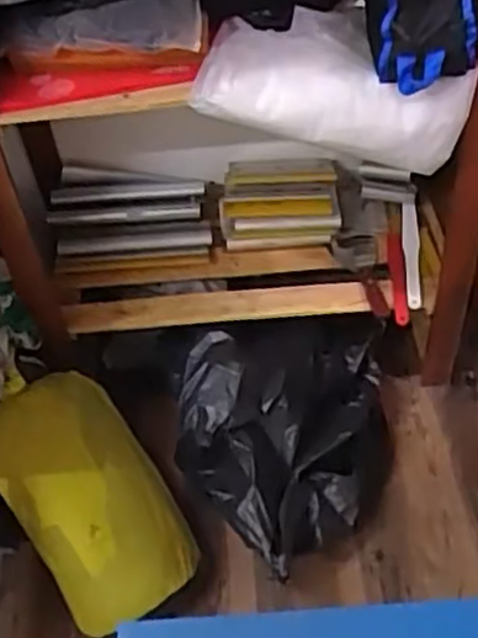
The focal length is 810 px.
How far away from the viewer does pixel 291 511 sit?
59.94 inches

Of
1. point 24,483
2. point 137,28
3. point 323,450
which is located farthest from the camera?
point 323,450

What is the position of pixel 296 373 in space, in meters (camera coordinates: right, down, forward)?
(0.103, 0.098, 1.531)

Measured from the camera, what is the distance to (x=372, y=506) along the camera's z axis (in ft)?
5.066

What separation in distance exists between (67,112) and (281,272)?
0.607m

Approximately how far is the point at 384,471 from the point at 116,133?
83.9cm

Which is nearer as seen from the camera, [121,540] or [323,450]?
[121,540]

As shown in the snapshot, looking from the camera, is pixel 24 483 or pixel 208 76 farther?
pixel 24 483

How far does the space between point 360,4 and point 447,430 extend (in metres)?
0.864

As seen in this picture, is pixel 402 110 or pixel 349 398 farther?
pixel 349 398

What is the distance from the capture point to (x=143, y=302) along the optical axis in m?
1.572

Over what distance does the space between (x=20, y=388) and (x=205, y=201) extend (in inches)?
21.18

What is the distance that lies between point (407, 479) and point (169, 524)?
0.518 m

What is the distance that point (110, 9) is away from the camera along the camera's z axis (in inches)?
43.28

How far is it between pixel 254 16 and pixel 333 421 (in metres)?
0.749

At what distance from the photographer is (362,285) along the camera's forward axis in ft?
5.130

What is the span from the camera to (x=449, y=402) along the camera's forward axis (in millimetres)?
1752

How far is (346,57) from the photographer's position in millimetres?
1110

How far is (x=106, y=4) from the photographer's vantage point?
1096 millimetres

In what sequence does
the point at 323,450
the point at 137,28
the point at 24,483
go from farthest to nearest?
the point at 323,450 > the point at 24,483 > the point at 137,28

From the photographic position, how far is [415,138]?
112.7cm

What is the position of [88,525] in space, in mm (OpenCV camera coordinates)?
(-246, 332, 1342)

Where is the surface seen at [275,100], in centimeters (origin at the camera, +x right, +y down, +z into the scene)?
(5.2, -31.1, 114.3)
